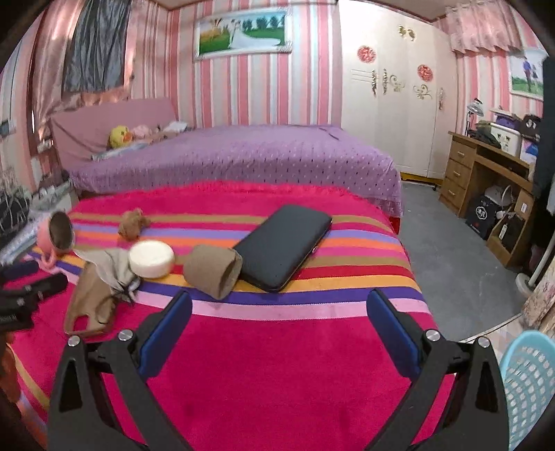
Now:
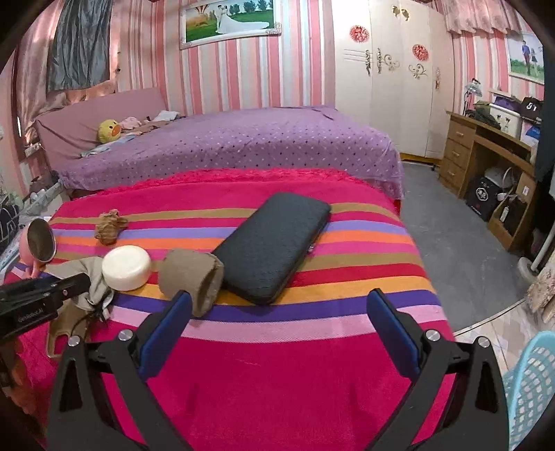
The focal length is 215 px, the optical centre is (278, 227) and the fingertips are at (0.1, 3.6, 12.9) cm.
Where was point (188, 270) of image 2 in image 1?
[211, 261]
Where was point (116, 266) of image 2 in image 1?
[143, 256]
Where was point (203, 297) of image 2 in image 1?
[223, 283]
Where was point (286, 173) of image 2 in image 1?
[293, 188]
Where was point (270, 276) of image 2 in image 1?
[279, 270]
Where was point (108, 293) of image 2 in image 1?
[134, 279]
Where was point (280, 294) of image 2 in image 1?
[287, 284]
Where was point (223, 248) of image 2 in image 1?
[240, 246]
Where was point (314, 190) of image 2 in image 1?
[318, 203]
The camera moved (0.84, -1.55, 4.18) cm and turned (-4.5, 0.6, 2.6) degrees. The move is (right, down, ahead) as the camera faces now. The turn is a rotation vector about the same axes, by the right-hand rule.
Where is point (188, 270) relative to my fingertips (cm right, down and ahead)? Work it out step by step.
Same point in image 1: (211, 261)
Lens distortion: too large to triangulate
Estimated depth ≈ 16.0 cm
Right of the camera ≈ -7.2 cm
Down from the camera ≈ 3.4 cm
Offset = (right, down, depth) - fingertips = (-7.2, 3.4, 16.0) - (0.1, 3.6, 12.9) = (-7.3, -0.2, 3.1) cm
Would the fingertips close on that exact spot? no
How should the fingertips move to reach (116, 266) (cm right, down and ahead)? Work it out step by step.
Same point in image 1: (143, 256)
Lens distortion: too large to triangulate
Estimated depth ≈ 16.7 cm
Right of the camera ≈ -16.2 cm
Down from the camera ≈ 3.8 cm
Offset = (right, down, depth) - fingertips = (-16.2, 3.8, 16.7) - (0.1, 3.6, 12.9) = (-16.3, 0.2, 3.8) cm
Would the fingertips close on that exact spot? no
